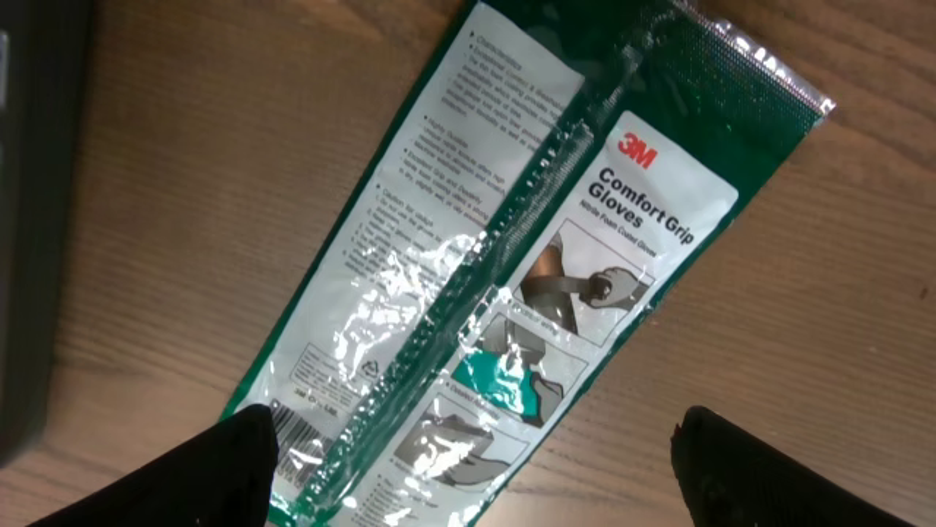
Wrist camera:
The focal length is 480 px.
What is the position of the package in mm, measured from the camera along the axes x right, y down, z forward?
Answer:
[50, -55, 179]
From the spot where the gripper fingertips meet, where is the barcode? I want three numbers in mm, along the camera axes x right, y down, z forward.
Answer:
[-79, 50, 128]
